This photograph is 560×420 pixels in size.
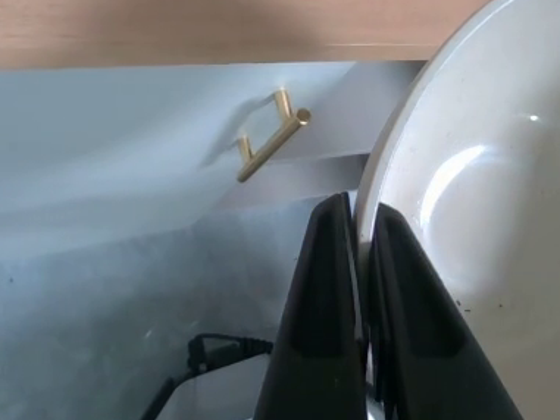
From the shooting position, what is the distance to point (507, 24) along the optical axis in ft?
0.463

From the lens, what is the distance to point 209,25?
0.646 feet

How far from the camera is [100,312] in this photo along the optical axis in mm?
872

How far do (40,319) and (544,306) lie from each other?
83.8 cm

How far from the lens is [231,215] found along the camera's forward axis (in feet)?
3.291

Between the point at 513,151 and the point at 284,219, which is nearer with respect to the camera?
the point at 513,151

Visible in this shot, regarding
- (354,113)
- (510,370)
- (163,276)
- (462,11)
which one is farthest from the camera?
(163,276)

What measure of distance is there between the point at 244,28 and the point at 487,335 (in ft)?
0.509

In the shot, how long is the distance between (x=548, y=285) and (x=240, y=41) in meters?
0.156

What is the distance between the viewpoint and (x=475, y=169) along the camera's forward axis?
0.177m

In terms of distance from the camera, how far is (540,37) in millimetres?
149

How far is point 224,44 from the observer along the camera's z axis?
19.6 centimetres

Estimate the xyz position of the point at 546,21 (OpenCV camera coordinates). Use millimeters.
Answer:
(82, -58, 144)

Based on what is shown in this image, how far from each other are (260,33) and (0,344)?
0.800m

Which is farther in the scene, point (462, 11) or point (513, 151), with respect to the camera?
point (462, 11)

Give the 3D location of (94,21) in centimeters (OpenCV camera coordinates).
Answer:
(-6.5, -6.6, 18.0)

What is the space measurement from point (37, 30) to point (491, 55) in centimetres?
15.0

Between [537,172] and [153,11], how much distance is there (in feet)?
0.520

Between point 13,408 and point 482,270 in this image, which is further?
point 13,408

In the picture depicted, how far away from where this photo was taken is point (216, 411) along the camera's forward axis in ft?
2.172

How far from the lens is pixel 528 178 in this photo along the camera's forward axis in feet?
0.588

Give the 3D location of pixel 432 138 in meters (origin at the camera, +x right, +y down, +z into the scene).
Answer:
(0.052, -0.024, 0.162)

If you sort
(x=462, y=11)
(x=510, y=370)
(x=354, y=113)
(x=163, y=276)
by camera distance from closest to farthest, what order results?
(x=510, y=370) → (x=462, y=11) → (x=354, y=113) → (x=163, y=276)
